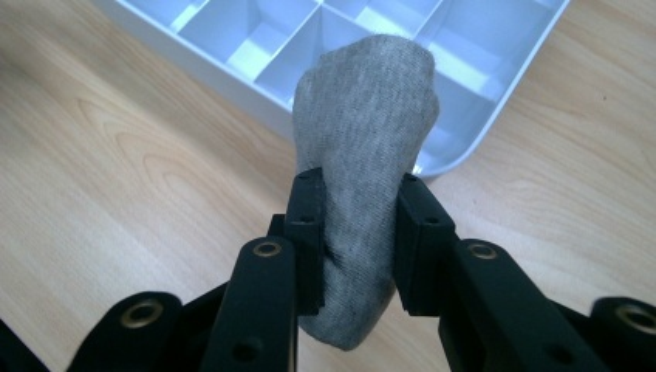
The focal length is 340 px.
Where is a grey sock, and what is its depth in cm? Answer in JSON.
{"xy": [365, 101], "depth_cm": 8.5}
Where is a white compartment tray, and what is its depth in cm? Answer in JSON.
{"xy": [246, 44], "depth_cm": 26.9}
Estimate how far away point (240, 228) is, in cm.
23.3
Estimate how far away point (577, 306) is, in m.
0.214
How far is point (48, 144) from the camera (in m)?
0.253
